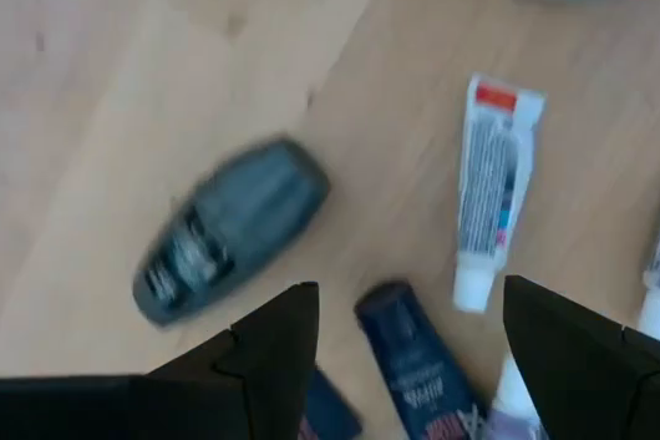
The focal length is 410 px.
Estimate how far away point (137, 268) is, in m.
0.207
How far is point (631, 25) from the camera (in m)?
0.176
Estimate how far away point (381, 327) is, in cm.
17.8
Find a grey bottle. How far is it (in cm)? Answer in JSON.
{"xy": [227, 229], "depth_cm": 16.2}
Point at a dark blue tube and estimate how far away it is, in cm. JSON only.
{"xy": [414, 362], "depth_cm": 17.8}
